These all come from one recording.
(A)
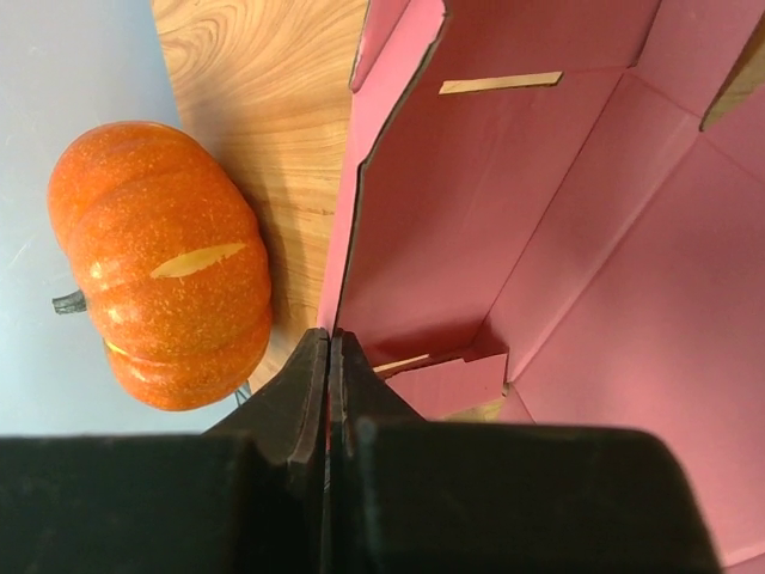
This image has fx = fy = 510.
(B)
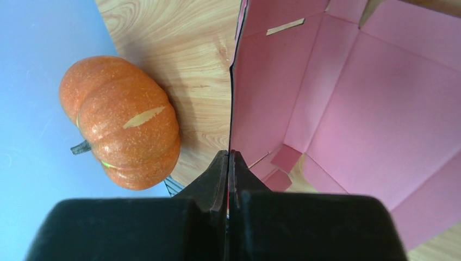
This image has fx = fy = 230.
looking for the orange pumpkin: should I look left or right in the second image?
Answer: left
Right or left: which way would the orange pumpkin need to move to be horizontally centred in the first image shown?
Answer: right
